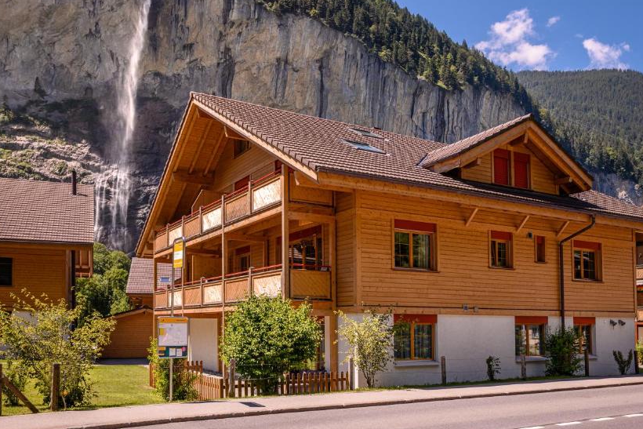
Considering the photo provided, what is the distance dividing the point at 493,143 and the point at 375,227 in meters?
5.55

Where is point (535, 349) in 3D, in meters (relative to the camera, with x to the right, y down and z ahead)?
(7.12, 4.50, 25.09)

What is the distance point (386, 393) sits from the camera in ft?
58.5

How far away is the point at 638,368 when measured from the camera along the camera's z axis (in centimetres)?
2864

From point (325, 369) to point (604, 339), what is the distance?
442 inches

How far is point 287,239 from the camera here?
65.5 ft

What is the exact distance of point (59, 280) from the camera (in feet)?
118

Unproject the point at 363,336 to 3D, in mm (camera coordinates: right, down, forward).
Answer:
(1080, 3153, 19304)

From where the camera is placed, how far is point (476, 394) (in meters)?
17.6

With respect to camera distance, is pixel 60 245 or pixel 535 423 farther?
pixel 60 245

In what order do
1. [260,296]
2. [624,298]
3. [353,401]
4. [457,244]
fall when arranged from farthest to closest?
1. [624,298]
2. [457,244]
3. [260,296]
4. [353,401]

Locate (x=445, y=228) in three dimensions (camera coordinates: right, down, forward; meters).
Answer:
(3.78, 0.43, 22.76)

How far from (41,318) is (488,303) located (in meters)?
13.7

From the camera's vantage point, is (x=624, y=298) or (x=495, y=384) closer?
(x=495, y=384)

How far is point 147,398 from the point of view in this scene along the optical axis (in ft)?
69.8

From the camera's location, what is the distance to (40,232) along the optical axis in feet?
112

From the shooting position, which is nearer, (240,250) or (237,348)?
(237,348)

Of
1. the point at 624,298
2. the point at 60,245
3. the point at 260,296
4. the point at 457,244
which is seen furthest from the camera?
the point at 60,245

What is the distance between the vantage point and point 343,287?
823 inches

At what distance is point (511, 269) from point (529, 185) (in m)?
3.39

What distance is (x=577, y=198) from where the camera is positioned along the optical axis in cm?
2769

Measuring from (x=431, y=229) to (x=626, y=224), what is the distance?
863cm

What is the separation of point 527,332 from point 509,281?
6.54ft
